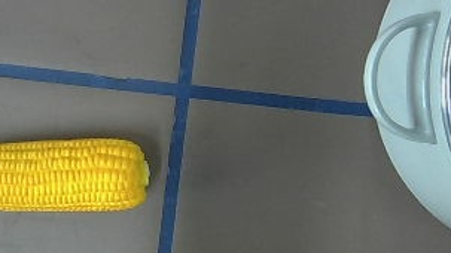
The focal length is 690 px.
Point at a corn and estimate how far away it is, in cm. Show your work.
Position in the image: (84, 174)
Endpoints: (14, 143), (14, 210)
Apparent size = 210 - 143 = 67 px
Physical size ≈ 4.5 cm
Distance from the camera = focal length * physical size / apparent size = 690 * 4.5 / 67 = 46.3 cm
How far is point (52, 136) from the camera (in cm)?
50.0
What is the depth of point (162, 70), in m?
0.50
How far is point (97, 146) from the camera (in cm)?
46.4
